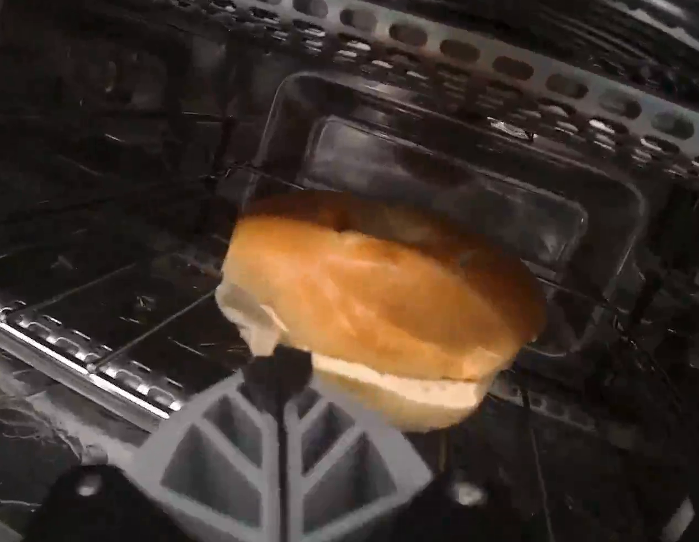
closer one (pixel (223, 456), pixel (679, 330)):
Pixel (223, 456)
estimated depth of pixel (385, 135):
14.9 inches
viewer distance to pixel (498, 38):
5.2 inches
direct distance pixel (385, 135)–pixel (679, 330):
8.7 inches
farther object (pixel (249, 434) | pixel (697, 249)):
Pixel (697, 249)
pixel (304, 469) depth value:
3.3 inches
